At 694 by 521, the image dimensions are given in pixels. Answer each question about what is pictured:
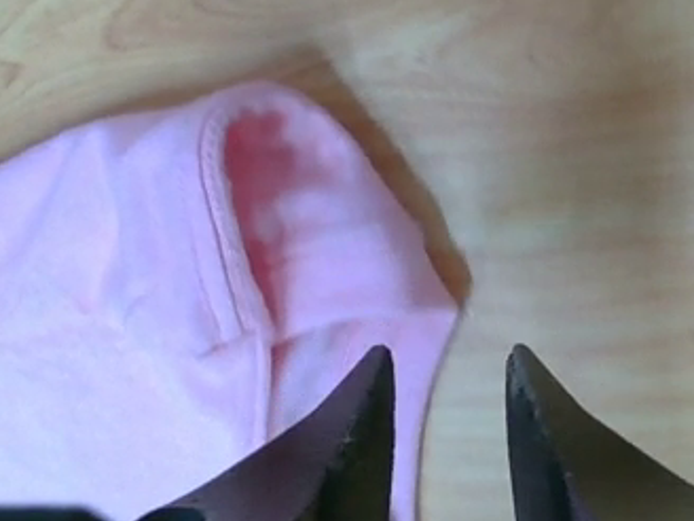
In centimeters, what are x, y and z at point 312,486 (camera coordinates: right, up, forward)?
(-0.3, -2.3, 8.6)

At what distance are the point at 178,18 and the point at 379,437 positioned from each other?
108mm

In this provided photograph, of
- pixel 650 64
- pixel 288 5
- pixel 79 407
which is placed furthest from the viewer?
pixel 79 407

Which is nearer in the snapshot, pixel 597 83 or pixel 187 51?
pixel 597 83

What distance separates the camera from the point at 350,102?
0.17 m

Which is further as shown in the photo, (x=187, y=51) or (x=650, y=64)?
(x=187, y=51)

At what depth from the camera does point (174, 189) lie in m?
0.18

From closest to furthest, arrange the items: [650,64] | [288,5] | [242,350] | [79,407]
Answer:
[650,64] → [288,5] → [242,350] → [79,407]

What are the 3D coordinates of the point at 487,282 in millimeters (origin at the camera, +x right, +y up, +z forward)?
(31, -5, 177)

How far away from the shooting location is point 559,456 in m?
0.09

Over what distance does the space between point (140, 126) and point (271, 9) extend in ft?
0.12

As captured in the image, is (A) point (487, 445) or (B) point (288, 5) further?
(A) point (487, 445)

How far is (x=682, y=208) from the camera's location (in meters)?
0.15

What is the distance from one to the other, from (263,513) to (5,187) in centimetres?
15.1

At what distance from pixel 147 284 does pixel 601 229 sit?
0.337 ft

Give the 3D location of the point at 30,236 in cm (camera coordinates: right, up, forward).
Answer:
(-7.4, 0.6, 20.6)

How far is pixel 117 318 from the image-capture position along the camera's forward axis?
205 millimetres

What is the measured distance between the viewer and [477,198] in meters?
0.17

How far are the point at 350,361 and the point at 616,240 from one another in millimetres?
67

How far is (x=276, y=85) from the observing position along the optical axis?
17.5cm

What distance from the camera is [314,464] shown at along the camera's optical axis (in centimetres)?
9.2

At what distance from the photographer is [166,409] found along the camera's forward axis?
0.710 feet

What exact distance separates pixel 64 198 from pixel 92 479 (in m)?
0.09
